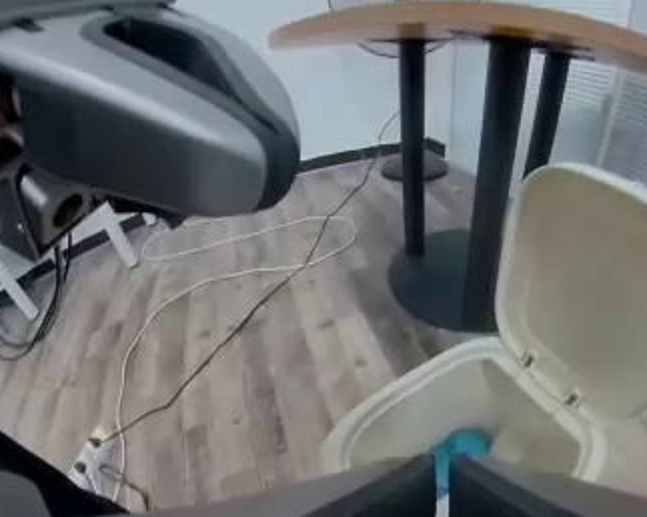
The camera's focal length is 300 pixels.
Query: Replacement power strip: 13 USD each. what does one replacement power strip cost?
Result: 13 USD
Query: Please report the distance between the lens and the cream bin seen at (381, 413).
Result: 28.1 cm
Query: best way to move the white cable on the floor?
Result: Unplug it first, then coil it loosely.
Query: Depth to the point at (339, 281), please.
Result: 105.0 cm
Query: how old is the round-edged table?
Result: Can't tell from the photo.
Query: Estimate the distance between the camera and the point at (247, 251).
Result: 135.6 cm
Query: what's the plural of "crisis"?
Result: The plural of "crisis" is "crises".
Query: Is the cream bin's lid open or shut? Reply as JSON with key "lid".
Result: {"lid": "open"}
